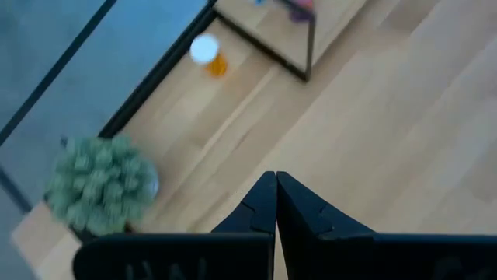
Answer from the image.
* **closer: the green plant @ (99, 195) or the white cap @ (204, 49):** The green plant.
